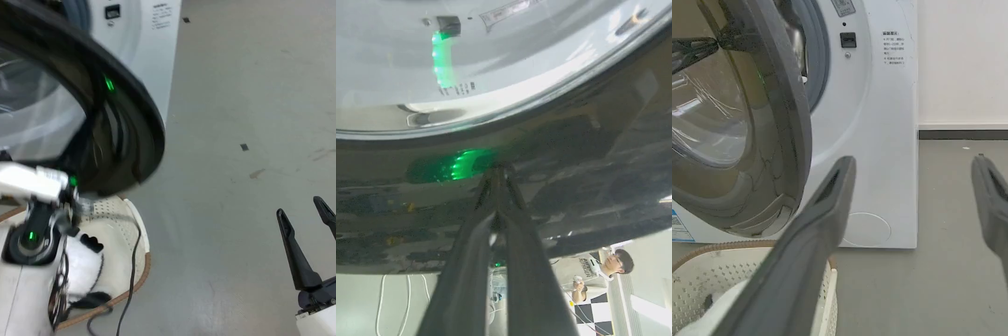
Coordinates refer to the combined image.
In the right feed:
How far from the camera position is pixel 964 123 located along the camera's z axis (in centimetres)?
96.4

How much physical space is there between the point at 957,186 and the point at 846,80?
0.534m

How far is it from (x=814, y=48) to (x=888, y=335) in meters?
0.518

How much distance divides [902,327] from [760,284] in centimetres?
57.5

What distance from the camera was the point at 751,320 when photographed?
6.2 cm

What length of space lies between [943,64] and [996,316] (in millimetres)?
708

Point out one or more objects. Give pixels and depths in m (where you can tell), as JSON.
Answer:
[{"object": "door", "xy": [782, 116]}, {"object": "white washing machine", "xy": [880, 116], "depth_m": 0.465}]

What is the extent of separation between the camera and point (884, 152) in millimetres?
507

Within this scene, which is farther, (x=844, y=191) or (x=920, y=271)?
(x=920, y=271)

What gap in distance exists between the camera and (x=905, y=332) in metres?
0.545

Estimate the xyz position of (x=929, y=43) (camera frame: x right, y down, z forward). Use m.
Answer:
(0.269, -0.385, 0.842)

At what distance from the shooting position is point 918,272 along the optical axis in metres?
0.637

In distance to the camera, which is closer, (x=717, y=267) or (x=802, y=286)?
(x=802, y=286)

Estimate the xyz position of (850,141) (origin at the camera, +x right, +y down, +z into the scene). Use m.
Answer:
(0.018, -0.047, 0.512)

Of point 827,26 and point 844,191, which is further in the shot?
point 827,26

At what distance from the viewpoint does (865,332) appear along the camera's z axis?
0.563 metres

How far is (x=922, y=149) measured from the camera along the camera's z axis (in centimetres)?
101.1

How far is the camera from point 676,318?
573mm
